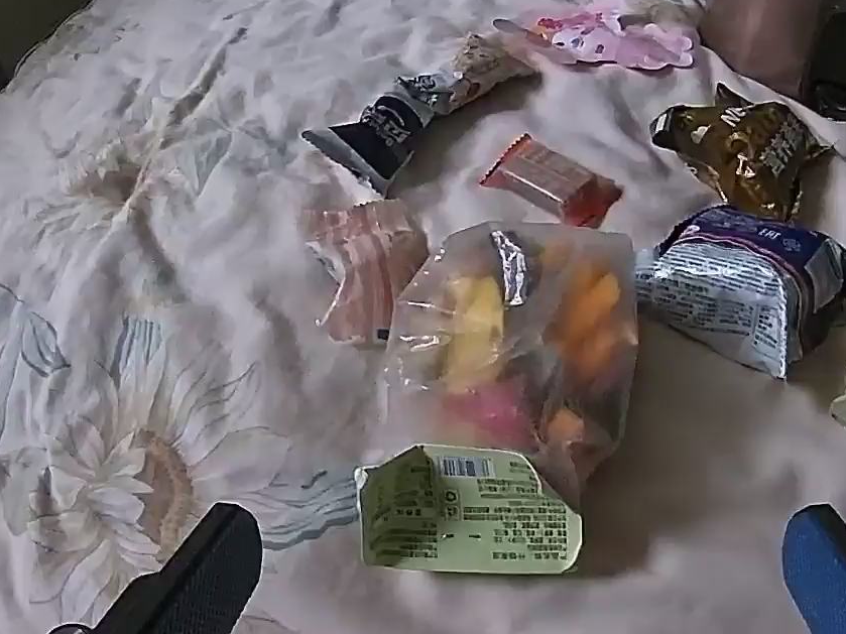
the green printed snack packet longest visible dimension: 6.3 cm
